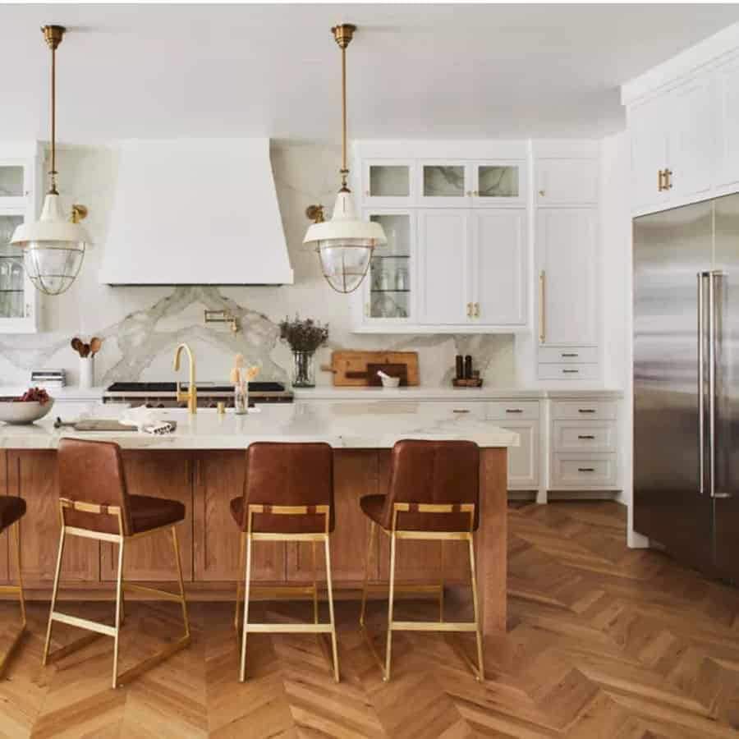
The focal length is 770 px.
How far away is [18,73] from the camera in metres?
4.48

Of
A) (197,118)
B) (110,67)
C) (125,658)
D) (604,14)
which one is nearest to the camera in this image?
(125,658)

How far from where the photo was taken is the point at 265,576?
353 centimetres

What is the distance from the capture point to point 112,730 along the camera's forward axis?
8.23 feet

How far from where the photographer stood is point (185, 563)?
351cm

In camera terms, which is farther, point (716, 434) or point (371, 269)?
point (371, 269)

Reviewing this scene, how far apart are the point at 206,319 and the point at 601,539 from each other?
346 cm

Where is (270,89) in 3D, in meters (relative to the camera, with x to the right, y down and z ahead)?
(-0.61, -1.73, 4.79)

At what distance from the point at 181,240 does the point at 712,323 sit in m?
3.69

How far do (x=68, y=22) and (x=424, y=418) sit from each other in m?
2.59

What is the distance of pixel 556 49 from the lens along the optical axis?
13.7ft

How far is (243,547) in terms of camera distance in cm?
322

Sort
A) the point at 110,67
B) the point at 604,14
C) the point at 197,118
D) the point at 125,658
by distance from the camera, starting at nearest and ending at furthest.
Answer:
the point at 125,658 → the point at 604,14 → the point at 110,67 → the point at 197,118

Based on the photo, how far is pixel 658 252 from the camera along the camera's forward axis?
4.40 m

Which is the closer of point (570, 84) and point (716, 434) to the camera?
point (716, 434)

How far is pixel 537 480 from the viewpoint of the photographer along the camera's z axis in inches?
232

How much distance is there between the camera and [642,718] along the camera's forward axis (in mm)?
2602

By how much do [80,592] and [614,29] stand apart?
3.76 m

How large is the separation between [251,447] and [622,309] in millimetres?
3932

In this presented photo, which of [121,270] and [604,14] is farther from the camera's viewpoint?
[121,270]

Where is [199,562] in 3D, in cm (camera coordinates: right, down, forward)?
(-77, 88, 351)

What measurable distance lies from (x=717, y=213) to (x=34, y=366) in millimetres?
5085

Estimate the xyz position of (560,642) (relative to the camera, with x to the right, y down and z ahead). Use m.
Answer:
(0.80, 1.15, 3.25)
